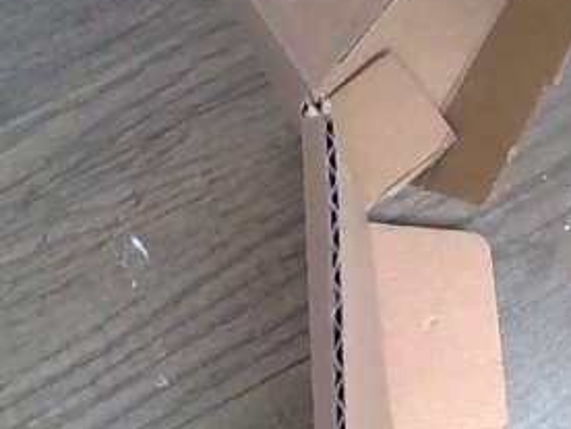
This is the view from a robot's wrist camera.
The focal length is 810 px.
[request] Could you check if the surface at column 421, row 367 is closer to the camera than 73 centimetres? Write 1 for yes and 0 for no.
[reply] 1
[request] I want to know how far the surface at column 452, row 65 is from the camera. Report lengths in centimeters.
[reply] 41.1
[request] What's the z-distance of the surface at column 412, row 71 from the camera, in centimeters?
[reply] 40.7
